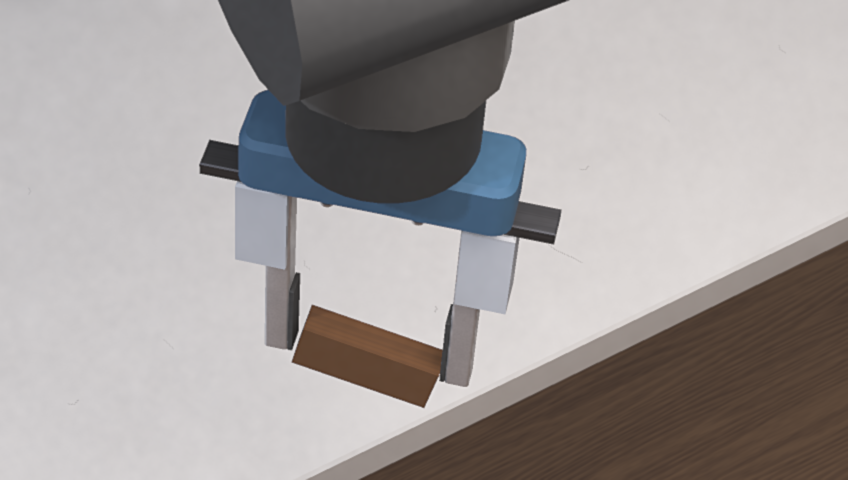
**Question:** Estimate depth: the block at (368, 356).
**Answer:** About 86.9 cm.

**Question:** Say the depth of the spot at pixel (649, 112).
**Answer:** About 123.0 cm.

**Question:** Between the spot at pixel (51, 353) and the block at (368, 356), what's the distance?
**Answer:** About 32.0 cm.

